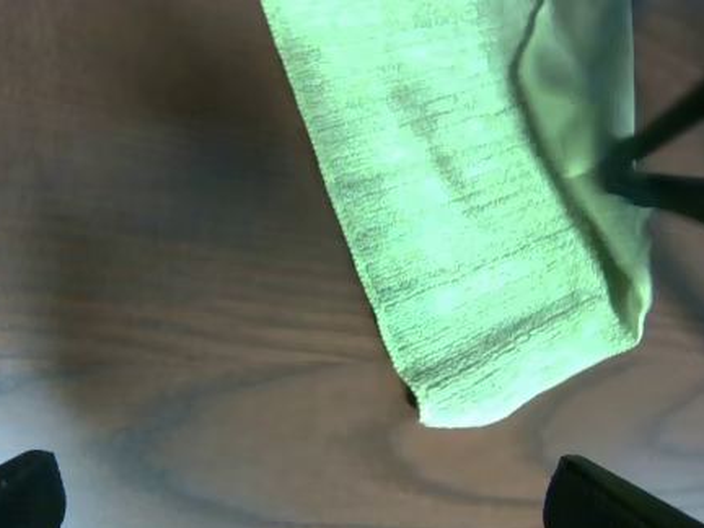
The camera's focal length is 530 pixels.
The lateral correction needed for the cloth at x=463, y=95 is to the right.
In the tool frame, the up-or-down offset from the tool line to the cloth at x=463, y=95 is 1.7 inches up.
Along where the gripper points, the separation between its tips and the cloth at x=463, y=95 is 8.9 inches.
